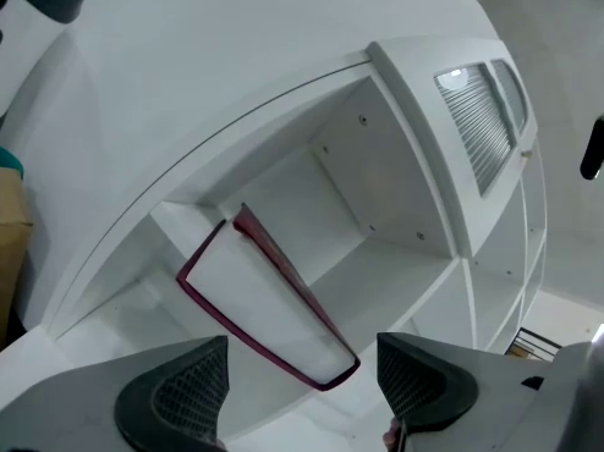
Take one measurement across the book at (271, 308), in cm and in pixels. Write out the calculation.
Physical size: about 5.3 cm
Opposite edges: (236, 336), (304, 283)
Size in pixels = sqrt((304 - 236)^2 + (336 - 283)^2) = 86 px
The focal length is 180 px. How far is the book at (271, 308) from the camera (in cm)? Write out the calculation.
Distance = focal length * physical size / size in pixels = 180 * 5.3 / 86 = 11.1 cm
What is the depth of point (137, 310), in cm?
28.0
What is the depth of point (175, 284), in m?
0.34
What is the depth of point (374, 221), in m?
0.35
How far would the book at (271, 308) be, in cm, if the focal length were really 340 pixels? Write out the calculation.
Distance = focal length * physical size / size in pixels = 340 * 5.3 / 86 = 21.0 cm
